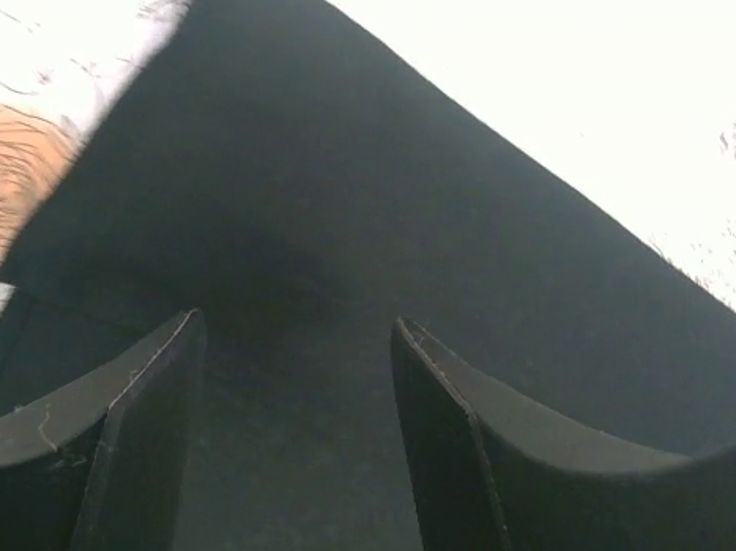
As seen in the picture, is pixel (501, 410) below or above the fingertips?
below

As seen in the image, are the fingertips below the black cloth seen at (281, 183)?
yes

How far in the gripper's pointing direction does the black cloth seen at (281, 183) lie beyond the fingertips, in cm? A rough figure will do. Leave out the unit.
4

